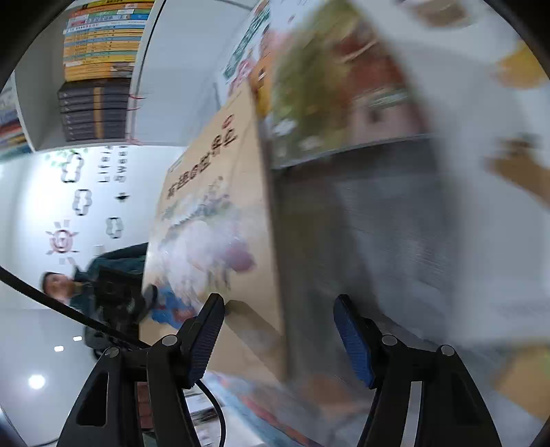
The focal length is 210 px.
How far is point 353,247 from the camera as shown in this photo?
0.353 ft

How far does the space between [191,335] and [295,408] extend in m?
0.15

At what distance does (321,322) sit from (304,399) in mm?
84

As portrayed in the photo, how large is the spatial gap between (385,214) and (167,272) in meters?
0.19

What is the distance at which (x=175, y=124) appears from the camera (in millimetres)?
496

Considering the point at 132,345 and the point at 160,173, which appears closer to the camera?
the point at 132,345

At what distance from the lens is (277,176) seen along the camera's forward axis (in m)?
0.16

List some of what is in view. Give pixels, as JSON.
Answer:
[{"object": "blurred picture book", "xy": [344, 86]}, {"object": "person", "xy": [65, 285]}]

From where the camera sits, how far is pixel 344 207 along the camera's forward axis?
4.37 inches

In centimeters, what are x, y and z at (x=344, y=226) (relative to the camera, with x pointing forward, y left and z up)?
(11.2, -3.7, 0.9)

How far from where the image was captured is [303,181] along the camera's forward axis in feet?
0.44

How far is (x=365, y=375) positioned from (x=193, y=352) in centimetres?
6.7

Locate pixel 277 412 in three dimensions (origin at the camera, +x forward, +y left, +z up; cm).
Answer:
(18.1, -0.1, -18.8)

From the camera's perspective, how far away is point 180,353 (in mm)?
70

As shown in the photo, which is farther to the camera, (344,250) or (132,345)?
(132,345)

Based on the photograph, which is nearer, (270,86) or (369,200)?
(369,200)

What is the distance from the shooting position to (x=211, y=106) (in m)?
0.30

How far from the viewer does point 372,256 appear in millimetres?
99
